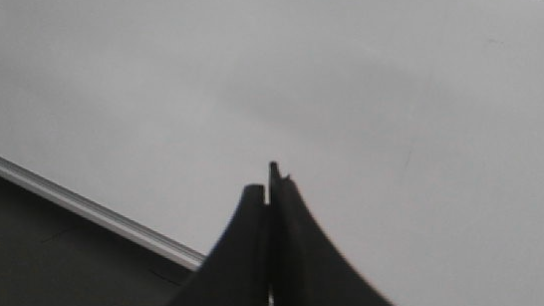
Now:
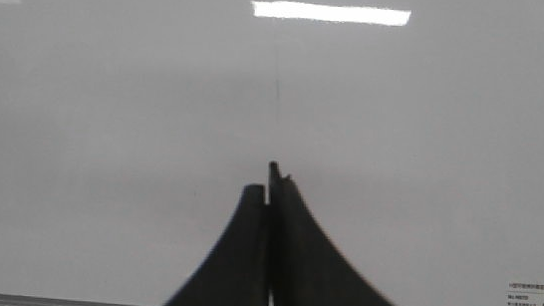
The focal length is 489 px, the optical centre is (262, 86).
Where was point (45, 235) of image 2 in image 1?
[191, 203]
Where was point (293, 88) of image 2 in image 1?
[423, 167]
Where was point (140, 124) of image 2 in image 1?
[285, 150]
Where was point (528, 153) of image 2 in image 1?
out of view
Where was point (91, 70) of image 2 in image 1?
[258, 95]
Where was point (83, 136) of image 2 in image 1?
[238, 142]
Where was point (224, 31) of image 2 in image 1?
[378, 100]
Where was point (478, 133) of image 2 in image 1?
out of view
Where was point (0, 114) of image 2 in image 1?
[181, 104]
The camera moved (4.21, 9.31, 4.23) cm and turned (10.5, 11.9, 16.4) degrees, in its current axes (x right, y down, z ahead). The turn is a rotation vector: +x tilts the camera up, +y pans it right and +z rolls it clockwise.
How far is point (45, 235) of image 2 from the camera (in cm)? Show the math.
In image 1: (191, 203)
Lens distortion: small
Without the rotation = (191, 203) rotated by (-10.5, -11.9, -16.4) degrees = (130, 344)
Parallax in y = 344 − 235 = 109 px
Pixels from centre = 344 − 86 = 258 px
Depth = (focal length × move down − pixels from centre × move ahead) ÷ parallax = (489 × 9.31 − 258 × 4.23) ÷ 109 = (4552.59 − 1091.34) ÷ 109 = 3461.25 ÷ 109 = 31.8 cm
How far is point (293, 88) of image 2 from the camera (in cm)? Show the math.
In image 1: (423, 167)
Lens distortion: small
Without the rotation = (423, 167) rotated by (-10.5, -11.9, -16.4) degrees = (350, 220)
Parallax in y = 220 − 88 = 132 px
Pixels from centre = 220 − 86 = 134 px
Depth = (focal length × move down − pixels from centre × move ahead) ÷ parallax = (489 × 9.31 − 134 × 4.23) ÷ 132 = (4552.59 − 566.82) ÷ 132 = 3985.77 ÷ 132 = 30.2 cm
